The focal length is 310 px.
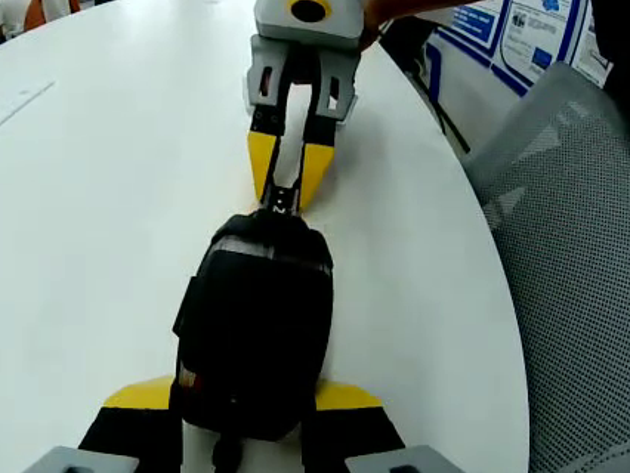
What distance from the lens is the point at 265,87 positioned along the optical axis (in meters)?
0.221

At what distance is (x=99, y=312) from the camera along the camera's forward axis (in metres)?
0.143

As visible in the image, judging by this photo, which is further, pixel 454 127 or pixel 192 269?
pixel 454 127

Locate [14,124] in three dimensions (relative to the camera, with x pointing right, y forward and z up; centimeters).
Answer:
(-35.5, 22.8, 13.6)

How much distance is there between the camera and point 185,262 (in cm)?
18.1

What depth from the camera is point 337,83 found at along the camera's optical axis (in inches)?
9.09

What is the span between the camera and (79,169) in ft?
0.680

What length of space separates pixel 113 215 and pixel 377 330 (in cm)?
19.4

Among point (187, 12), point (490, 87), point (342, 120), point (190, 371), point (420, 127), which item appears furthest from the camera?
point (490, 87)

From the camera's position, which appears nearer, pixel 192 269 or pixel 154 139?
pixel 192 269

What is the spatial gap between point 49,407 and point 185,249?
131mm

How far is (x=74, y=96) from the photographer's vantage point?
0.284 meters

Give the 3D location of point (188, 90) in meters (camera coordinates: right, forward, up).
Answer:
(-0.148, 0.328, 0.178)

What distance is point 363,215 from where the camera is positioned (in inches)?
9.69

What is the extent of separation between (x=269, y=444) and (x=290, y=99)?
0.354 m

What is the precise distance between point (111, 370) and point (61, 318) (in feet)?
0.154

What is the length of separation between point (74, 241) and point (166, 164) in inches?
3.97

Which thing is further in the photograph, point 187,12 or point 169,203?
point 187,12

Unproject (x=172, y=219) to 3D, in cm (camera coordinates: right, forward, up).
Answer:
(-9.7, 19.9, 1.1)

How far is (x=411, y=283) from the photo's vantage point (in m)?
0.213

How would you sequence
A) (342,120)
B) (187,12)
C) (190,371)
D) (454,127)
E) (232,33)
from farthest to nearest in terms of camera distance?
(454,127) > (187,12) > (232,33) > (342,120) > (190,371)

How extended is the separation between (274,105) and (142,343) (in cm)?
18.6

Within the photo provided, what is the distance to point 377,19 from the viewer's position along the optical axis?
0.848 ft
